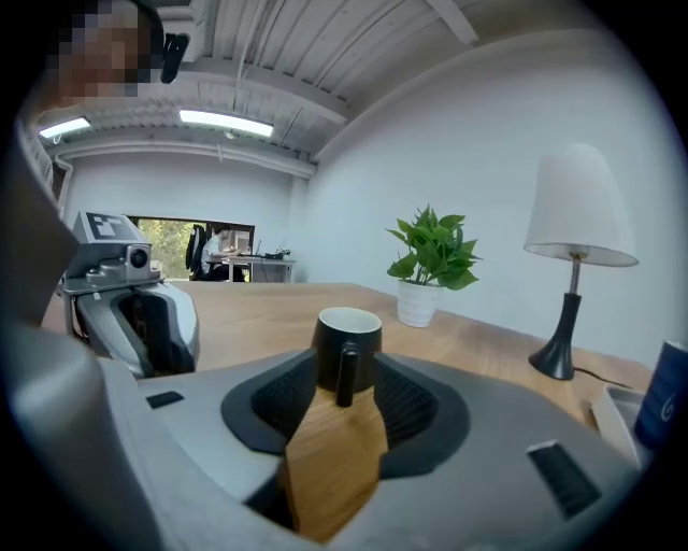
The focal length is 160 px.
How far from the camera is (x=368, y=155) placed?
1.472m

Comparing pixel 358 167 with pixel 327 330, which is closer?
pixel 327 330

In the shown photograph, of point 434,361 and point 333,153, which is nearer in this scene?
point 434,361

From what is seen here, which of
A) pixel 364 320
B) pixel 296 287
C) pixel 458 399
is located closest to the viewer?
pixel 458 399

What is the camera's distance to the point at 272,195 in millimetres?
2689

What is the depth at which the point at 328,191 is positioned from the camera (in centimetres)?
210.4

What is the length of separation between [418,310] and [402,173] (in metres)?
1.246

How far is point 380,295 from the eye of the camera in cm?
62.2

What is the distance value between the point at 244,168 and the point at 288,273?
2.077 metres

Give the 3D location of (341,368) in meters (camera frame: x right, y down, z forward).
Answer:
(-0.003, 0.078, 0.122)

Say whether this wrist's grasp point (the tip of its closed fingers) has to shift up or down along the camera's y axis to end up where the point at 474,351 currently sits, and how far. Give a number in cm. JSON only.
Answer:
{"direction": "down", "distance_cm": 8.7}

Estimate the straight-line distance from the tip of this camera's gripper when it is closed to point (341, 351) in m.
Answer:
0.030

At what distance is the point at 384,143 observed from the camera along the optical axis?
129.0cm

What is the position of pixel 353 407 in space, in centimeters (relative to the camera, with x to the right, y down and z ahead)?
(0.7, 12.5, 12.7)

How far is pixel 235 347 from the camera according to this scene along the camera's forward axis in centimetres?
18.8

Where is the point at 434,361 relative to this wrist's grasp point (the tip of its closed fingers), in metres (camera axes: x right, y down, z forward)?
(0.141, 0.078, 0.102)

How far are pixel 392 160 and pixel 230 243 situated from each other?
2.883m

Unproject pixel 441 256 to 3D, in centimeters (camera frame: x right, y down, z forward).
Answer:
(19.3, -3.4, 29.9)

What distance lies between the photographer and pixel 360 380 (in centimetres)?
14.4

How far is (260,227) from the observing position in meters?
2.721

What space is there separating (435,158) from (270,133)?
192.0 cm

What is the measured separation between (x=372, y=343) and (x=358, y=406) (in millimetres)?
62

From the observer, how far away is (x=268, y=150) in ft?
7.558

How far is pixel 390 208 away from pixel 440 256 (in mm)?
1099

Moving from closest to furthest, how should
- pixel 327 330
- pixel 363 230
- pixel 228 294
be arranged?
pixel 327 330 < pixel 228 294 < pixel 363 230

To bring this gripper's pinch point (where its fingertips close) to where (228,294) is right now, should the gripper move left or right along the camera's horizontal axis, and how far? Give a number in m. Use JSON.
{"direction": "left", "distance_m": 0.326}
